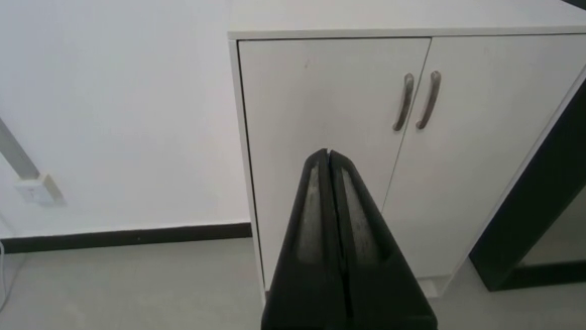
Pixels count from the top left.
- nearer to lens (point [351, 12] / point [449, 198]): point [351, 12]
- greater camera distance (point [59, 222], point [426, 61]): point [59, 222]
- point [141, 82] depth value: 26.0 inches
- direct distance point [426, 61]–point [351, 12]: 4.2 inches
- measured depth of point [452, 259]: 29.1 inches
- viewer distance to point [148, 202]: 34.6 inches
